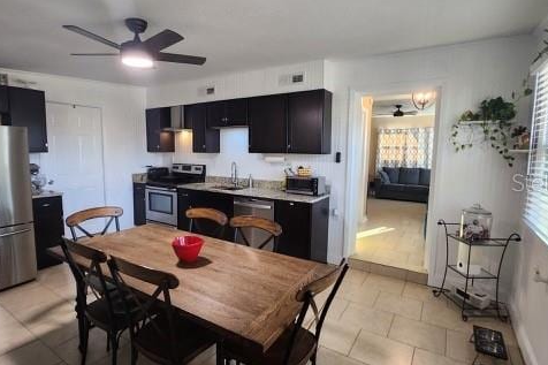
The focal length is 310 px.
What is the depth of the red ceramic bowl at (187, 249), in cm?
196.7
